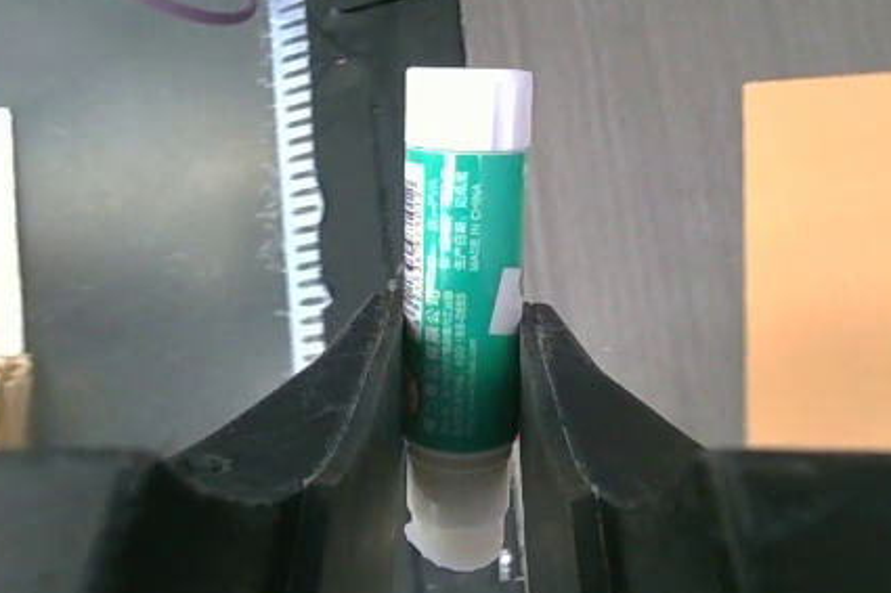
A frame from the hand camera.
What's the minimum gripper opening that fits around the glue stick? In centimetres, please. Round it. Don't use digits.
Two centimetres
